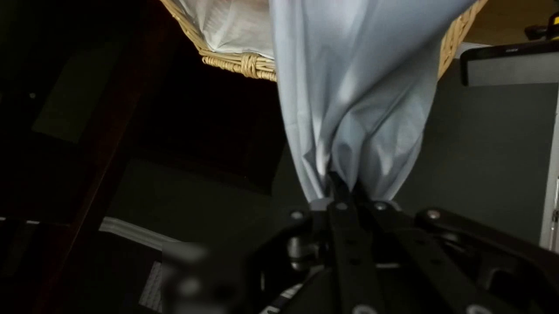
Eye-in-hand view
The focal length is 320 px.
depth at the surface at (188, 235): 1.7 m
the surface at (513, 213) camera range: 1.6 m
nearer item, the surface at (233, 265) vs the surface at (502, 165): The surface at (233, 265)
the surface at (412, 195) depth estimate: 1.7 m
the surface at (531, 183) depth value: 1.6 m
